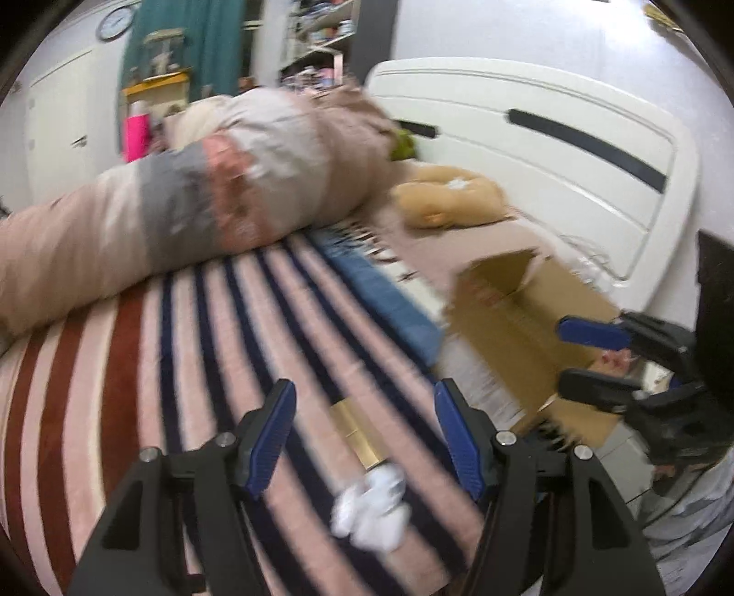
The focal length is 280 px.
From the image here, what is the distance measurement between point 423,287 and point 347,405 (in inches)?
11.63

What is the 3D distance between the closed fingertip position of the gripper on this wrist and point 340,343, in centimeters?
28.0

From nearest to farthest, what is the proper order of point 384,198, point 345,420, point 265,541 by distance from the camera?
point 265,541
point 345,420
point 384,198

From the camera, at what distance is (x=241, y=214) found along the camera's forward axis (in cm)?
52.2

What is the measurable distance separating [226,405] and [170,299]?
0.28 m

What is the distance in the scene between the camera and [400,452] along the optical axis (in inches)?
11.22

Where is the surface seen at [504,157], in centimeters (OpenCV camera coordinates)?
(43.8, -48.2, 71.0)

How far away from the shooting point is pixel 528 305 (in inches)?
13.83

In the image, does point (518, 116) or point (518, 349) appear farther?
point (518, 116)

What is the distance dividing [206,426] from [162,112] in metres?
2.80

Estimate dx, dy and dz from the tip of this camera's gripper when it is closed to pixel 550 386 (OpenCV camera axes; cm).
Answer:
(15.4, 2.9, 6.0)

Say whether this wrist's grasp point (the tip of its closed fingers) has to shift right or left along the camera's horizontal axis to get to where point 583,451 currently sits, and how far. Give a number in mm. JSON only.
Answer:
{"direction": "right", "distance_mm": 69}

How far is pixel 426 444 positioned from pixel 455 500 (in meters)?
0.08

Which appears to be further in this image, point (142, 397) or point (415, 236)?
point (415, 236)

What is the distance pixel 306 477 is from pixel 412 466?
11.4 cm

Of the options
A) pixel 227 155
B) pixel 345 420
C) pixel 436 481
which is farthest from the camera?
pixel 227 155

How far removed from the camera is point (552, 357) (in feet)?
0.60

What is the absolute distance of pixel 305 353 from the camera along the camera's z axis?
385mm

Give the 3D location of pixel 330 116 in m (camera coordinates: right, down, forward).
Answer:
(-0.079, -0.445, 0.533)

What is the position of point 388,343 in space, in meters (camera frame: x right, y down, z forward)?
(0.035, 0.050, 0.417)

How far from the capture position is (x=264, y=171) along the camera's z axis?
468 millimetres

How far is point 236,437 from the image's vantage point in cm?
7.6

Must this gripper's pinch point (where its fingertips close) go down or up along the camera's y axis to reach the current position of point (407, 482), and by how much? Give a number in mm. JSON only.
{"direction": "down", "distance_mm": 149}

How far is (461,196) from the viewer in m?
0.56

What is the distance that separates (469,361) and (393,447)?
0.13 meters

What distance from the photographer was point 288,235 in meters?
0.67

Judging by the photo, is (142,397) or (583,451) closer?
(583,451)
